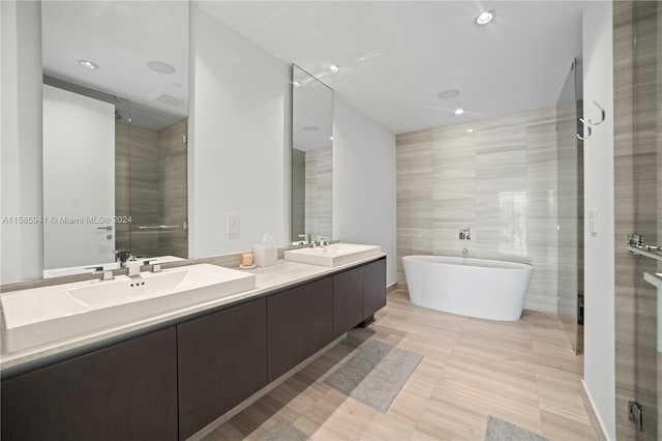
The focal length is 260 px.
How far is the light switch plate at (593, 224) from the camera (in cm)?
150.4
